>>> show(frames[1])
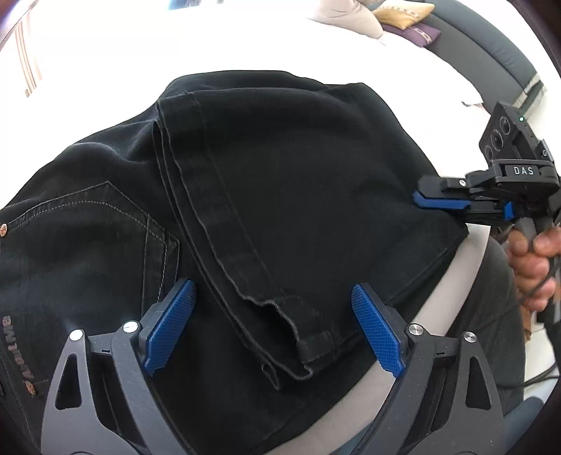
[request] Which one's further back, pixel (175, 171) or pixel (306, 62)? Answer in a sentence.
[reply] Checking pixel (175, 171) against pixel (306, 62), the farther from the camera turns out to be pixel (306, 62).
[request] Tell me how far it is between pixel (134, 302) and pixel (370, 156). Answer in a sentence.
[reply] In the real scene, pixel (134, 302) and pixel (370, 156) are separated by 19.6 cm, point to point.
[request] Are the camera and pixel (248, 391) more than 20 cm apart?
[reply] No
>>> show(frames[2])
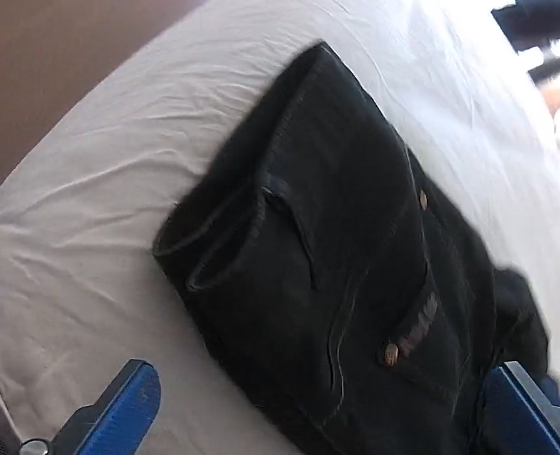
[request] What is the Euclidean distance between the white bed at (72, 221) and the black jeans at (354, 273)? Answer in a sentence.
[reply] A string stretched from the white bed at (72, 221) to the black jeans at (354, 273) would measure 14.6 cm.
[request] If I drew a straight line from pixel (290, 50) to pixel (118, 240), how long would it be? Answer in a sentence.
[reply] As the crow flies, pixel (290, 50) to pixel (118, 240) is 19.4 cm.
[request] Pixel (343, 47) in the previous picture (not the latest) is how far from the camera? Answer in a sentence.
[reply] The camera depth at pixel (343, 47) in the previous picture (not the latest) is 42.5 cm.
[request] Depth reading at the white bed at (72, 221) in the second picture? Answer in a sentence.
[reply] Along the camera's viewing axis, the white bed at (72, 221) in the second picture is 17.2 cm out.
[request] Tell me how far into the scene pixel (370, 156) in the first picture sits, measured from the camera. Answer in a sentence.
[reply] Pixel (370, 156) in the first picture lies at roughly 15.8 cm from the camera.
